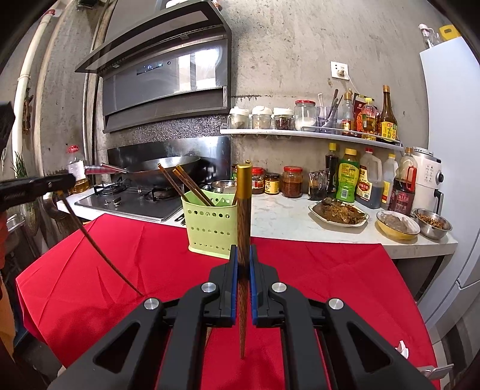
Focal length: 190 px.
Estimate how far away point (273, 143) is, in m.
0.808
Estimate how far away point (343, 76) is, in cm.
60.1
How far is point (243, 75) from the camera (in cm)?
71.2
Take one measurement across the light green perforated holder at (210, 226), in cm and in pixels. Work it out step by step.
Real span ≈ 15.5 cm
Edge pixels: (209, 191), (210, 255)
Span in the image = √((210 − 209)² + (255 − 191)²) = 64 px
